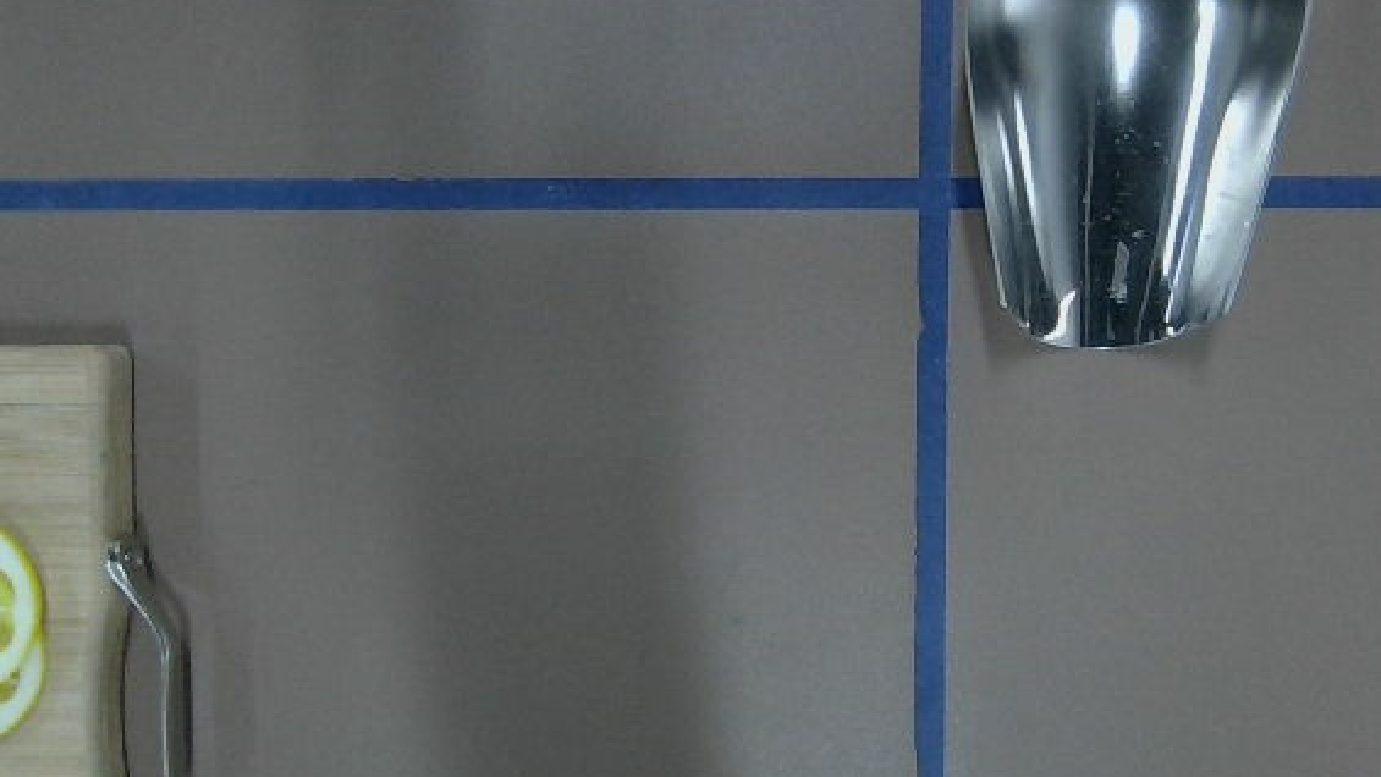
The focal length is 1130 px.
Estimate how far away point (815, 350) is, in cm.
36.6
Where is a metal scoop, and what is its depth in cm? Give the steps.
Pixel: (1130, 72)
Opposite edges: (964, 51), (1291, 92)
Span in the image = sqrt((1291 - 964)^2 + (92 - 51)^2) = 330 px
True span ≈ 9.5 cm
Depth = focal length * true span / span in the image = 1130 * 9.5 / 330 = 32.5 cm
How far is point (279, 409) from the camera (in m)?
0.37
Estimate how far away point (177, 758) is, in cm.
37.2
